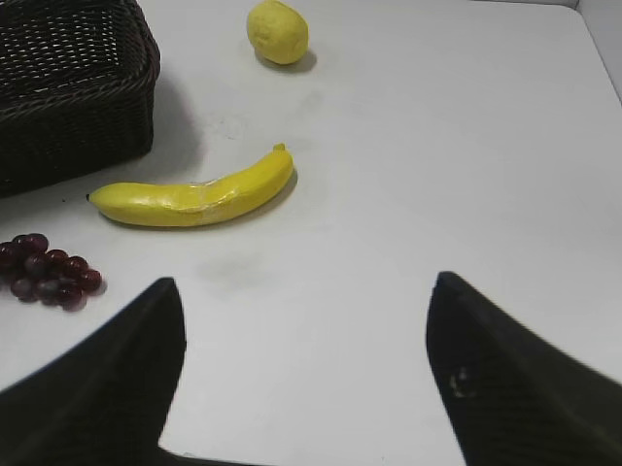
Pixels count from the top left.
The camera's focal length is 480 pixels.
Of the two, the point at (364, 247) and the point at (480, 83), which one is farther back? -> The point at (480, 83) is the more distant one.
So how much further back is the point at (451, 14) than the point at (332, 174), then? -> I'd say 5.9 inches.
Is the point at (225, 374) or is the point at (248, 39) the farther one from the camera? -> It's the point at (248, 39).
